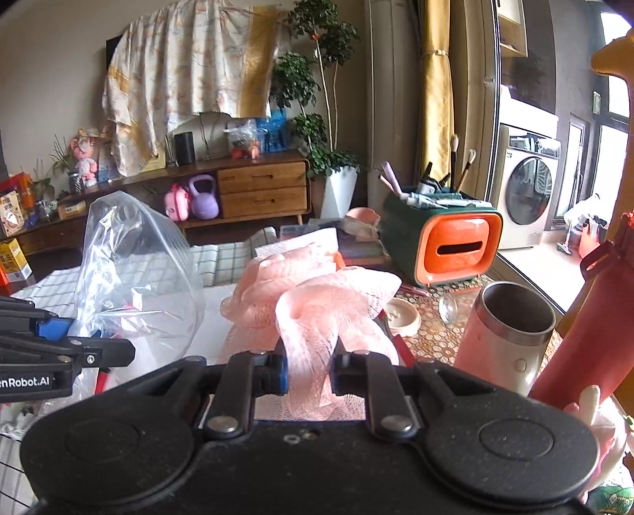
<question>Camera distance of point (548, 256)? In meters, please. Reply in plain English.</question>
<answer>Point (548, 256) is at a depth of 1.687m.</answer>
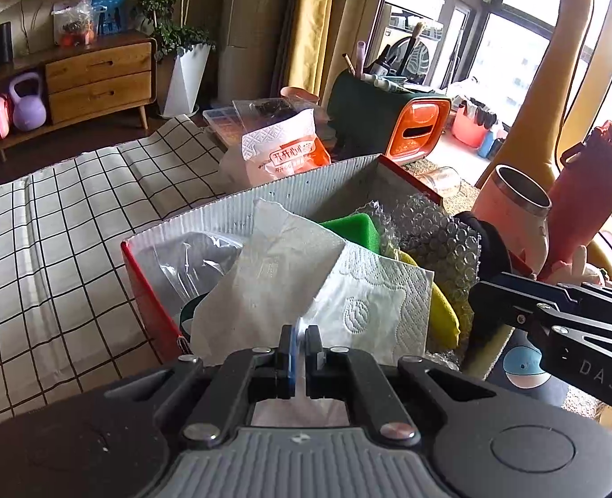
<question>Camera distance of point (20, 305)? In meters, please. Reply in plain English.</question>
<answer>Point (20, 305) is at a depth of 0.247m.</answer>
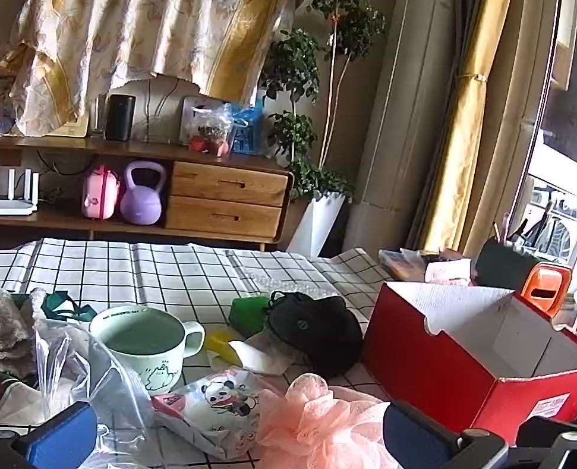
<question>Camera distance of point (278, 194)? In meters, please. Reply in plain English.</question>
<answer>Point (278, 194) is at a depth of 1.996m.</answer>
